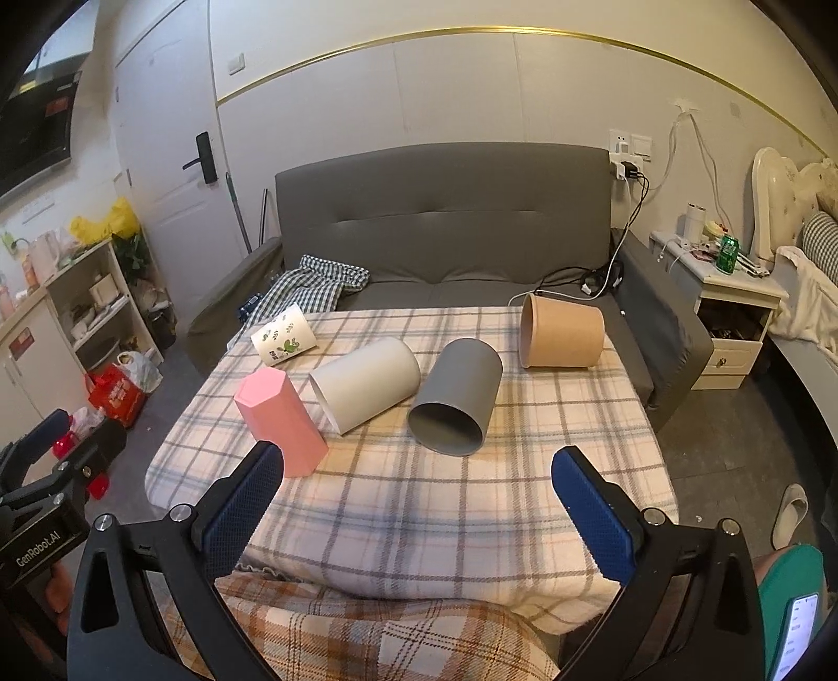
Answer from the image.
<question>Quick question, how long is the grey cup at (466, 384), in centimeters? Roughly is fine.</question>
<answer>12cm</answer>
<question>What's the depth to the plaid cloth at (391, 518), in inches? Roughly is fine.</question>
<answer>10in</answer>
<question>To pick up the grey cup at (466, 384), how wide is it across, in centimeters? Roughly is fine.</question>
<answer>6cm</answer>
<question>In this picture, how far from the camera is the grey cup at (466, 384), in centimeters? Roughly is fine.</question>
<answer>28cm</answer>
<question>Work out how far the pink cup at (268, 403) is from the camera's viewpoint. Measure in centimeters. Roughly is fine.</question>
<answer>24cm</answer>
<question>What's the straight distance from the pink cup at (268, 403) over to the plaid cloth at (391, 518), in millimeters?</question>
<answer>140mm</answer>
